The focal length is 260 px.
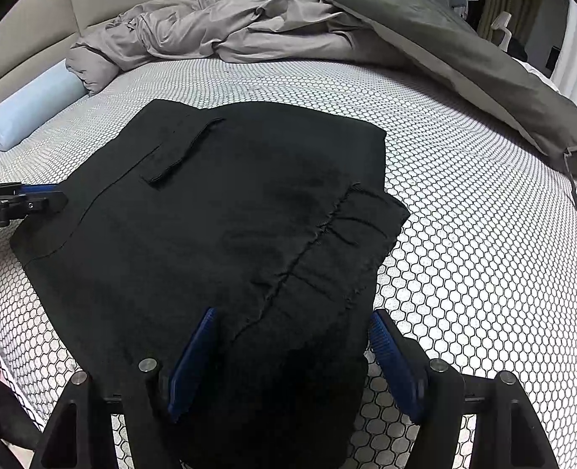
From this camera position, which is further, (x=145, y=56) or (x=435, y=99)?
(x=145, y=56)

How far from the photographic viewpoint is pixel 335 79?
44.6 centimetres

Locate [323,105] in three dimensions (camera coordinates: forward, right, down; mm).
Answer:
(356, 52, -193)

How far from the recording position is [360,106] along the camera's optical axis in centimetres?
35.7

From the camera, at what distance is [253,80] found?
18.07 inches

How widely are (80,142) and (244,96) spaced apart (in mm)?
314

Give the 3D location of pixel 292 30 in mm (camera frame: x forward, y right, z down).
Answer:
(520, 8, -525)

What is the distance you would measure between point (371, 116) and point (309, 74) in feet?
0.751

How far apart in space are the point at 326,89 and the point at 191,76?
1.152 ft

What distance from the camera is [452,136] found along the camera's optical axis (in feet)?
0.977

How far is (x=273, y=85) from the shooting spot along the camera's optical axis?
427mm

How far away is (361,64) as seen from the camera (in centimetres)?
53.9

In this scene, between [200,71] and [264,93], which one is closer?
[264,93]

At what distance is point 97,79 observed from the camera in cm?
56.4

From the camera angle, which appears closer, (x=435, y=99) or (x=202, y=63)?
(x=435, y=99)

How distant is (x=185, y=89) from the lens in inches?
18.12

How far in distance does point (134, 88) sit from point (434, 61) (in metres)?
0.697

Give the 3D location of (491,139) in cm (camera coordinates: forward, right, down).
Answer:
(30.4, 32.2, -15.7)

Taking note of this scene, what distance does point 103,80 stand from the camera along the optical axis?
580 millimetres

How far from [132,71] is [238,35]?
0.410 metres

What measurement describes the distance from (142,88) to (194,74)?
0.445ft
